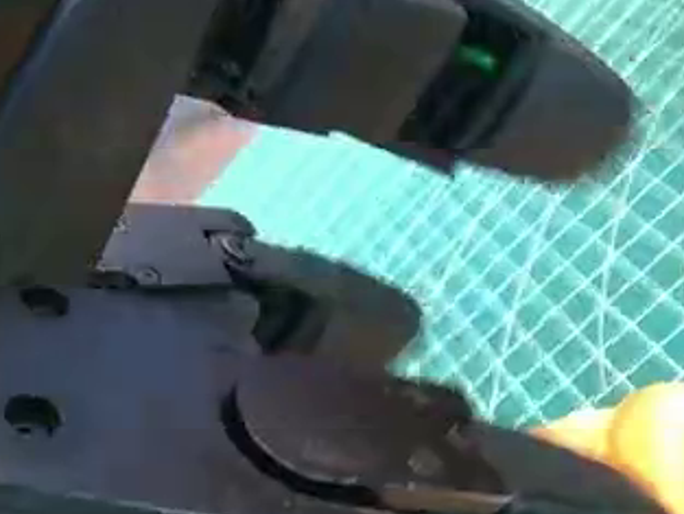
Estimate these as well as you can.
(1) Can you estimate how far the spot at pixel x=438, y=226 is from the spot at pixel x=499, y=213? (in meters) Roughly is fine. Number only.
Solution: 0.02
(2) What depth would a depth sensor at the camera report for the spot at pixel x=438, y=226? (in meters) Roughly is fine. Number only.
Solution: 0.28
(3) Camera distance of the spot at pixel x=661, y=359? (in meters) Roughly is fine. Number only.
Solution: 0.20
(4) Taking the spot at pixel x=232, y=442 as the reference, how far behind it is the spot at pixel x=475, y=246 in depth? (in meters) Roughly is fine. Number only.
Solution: 0.18
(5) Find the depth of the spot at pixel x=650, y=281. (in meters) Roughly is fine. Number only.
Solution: 0.21
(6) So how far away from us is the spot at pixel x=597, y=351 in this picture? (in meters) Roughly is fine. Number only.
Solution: 0.21
